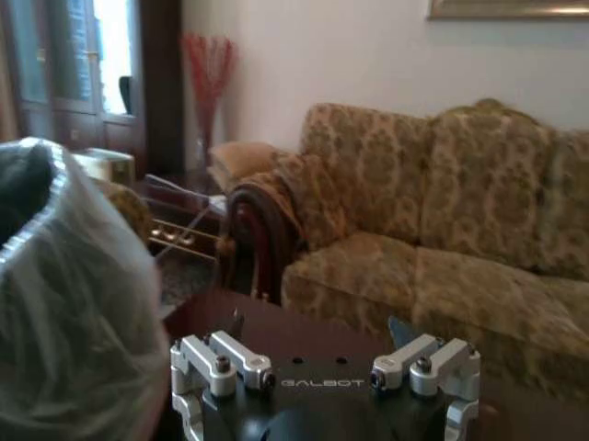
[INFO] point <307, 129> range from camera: 1.85 m
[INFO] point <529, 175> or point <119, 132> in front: Point <529, 175>
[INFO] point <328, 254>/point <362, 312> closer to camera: Point <362, 312>
